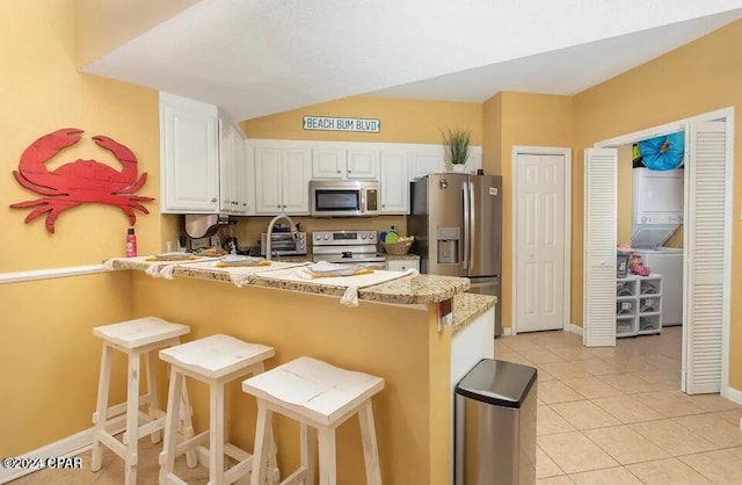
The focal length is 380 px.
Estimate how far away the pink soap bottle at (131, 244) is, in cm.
243.4
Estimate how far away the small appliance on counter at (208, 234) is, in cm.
290.0
